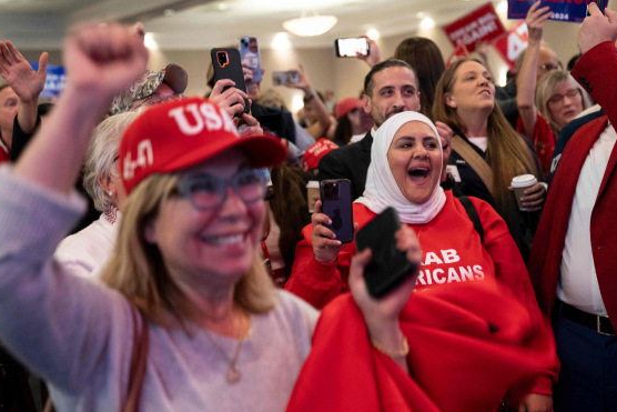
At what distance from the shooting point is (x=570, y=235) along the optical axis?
7.22 ft

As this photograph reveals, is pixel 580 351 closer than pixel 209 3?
Yes

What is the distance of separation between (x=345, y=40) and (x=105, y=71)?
298cm

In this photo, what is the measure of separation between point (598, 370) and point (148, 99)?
75.2 inches

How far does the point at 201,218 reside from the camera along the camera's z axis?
39.1 inches

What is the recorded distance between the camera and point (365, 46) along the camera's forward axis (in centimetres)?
370

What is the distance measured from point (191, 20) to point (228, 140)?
12546 millimetres

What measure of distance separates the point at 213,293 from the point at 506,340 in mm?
622

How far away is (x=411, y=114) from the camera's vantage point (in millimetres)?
2241

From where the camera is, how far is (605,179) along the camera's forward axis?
6.75 feet

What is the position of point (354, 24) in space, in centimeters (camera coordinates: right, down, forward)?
(112, -440, 1410)

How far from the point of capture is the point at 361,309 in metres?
1.17

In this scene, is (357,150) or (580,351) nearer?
(580,351)

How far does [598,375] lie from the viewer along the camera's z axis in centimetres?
207

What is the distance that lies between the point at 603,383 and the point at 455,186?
1.00 m

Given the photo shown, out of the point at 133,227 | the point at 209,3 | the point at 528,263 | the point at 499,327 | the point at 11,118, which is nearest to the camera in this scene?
the point at 133,227

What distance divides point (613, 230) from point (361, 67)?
13.7 metres

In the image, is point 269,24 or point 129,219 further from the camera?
point 269,24

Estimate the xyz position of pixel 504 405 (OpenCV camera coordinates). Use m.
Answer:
(0.72, 0.73, 2.13)

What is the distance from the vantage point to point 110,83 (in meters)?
0.83

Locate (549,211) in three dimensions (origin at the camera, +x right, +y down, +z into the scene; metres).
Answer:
(0.97, 0.02, 2.32)

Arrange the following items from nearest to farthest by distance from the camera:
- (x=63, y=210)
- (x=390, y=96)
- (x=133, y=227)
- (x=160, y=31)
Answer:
(x=63, y=210)
(x=133, y=227)
(x=390, y=96)
(x=160, y=31)

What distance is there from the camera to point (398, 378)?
1.16 m
